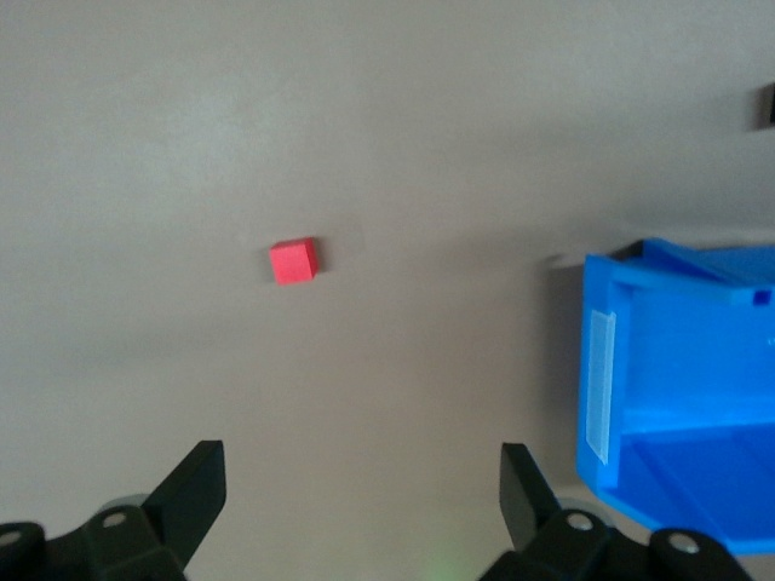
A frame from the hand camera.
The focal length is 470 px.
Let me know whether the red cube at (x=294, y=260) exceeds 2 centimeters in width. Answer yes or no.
Yes.
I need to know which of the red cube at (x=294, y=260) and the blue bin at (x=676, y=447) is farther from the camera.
The blue bin.
